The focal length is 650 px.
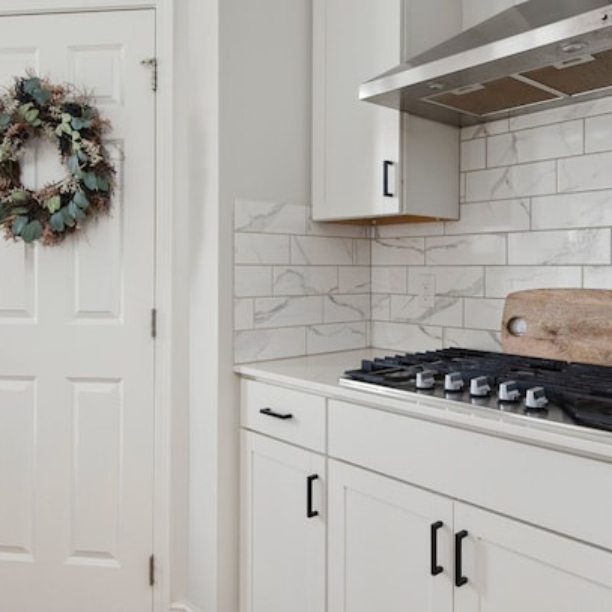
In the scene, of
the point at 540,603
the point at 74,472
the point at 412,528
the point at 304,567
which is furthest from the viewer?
the point at 74,472

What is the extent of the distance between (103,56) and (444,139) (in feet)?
4.01

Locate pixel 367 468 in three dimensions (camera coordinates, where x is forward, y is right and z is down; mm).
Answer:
(1688, 156, 410)

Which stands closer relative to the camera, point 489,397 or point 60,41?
point 489,397

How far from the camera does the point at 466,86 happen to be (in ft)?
5.80

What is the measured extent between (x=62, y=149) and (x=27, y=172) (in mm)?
159

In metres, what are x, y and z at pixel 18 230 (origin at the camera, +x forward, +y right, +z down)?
(2.16, -0.97, -0.25)

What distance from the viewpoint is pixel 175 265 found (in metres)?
2.22

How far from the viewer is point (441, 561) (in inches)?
59.5

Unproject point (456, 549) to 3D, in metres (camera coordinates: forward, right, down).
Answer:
(1.46, 0.33, 0.53)

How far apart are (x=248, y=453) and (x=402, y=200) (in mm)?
939

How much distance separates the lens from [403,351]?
8.08ft

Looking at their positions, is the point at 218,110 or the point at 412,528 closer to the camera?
the point at 412,528

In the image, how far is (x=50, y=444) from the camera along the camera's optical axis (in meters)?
2.30

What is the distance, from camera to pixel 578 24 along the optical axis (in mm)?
1377

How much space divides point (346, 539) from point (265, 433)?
1.37 ft

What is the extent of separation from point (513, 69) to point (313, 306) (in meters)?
1.06

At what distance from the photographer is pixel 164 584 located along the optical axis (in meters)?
2.27

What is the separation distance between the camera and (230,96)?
2.08m

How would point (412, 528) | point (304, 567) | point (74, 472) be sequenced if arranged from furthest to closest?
point (74, 472) > point (304, 567) > point (412, 528)

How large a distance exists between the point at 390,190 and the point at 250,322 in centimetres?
63

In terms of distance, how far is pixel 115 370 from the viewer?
2.27m

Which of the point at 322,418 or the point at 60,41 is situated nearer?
the point at 322,418
